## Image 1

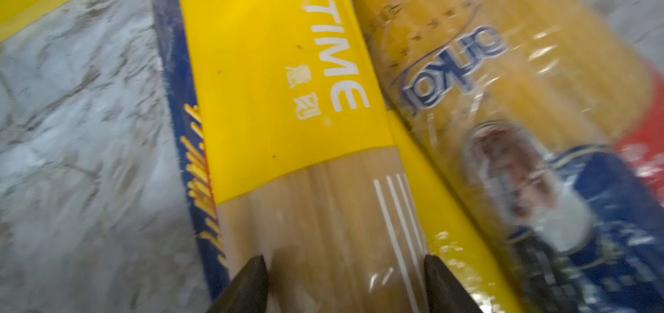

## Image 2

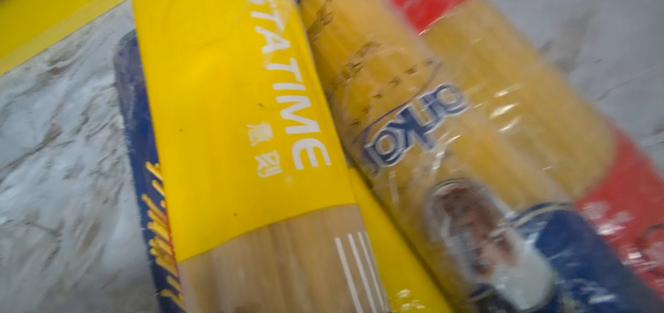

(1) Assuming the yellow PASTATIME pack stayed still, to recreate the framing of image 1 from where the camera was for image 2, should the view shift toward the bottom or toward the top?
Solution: toward the bottom
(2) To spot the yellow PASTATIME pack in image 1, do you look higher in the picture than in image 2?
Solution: yes
